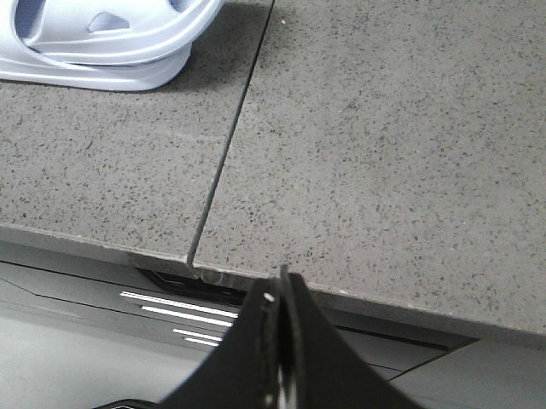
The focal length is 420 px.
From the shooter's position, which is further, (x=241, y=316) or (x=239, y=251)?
(x=239, y=251)

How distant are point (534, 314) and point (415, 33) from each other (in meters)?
0.231

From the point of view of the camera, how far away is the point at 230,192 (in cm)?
28.8

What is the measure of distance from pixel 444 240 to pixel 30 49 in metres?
0.321

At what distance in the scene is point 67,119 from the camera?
1.072ft

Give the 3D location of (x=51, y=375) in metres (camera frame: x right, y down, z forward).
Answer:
(-0.532, 0.440, 1.030)

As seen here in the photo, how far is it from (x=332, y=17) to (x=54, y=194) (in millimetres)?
264

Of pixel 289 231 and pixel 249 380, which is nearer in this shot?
pixel 249 380

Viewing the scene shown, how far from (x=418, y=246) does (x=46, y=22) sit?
287 mm

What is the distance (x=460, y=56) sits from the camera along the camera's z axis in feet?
1.097

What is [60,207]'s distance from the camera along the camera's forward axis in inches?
11.40

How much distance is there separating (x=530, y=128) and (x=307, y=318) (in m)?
0.282

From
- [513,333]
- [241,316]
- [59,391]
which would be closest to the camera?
[241,316]

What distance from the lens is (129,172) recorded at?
0.300 metres

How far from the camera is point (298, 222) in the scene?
0.898ft

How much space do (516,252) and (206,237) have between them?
0.191 m

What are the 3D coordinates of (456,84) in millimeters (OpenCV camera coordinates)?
(141, -83, 321)

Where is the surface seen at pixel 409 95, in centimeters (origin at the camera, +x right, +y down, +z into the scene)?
(10.5, -7.4, 31.8)

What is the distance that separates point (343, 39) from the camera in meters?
0.351

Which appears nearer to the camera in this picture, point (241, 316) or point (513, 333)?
point (241, 316)

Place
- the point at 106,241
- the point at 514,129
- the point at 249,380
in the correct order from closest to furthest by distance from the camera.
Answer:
the point at 249,380 < the point at 106,241 < the point at 514,129

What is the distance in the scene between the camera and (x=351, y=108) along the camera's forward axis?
31.6 cm

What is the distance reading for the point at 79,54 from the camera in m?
0.307
